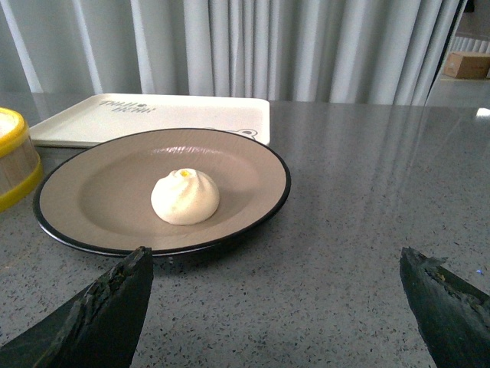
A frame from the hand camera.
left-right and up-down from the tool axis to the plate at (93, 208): 14.4 centimetres to the left, 8.1 centimetres down
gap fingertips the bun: 15.7 centimetres
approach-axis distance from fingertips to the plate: 14.9 centimetres
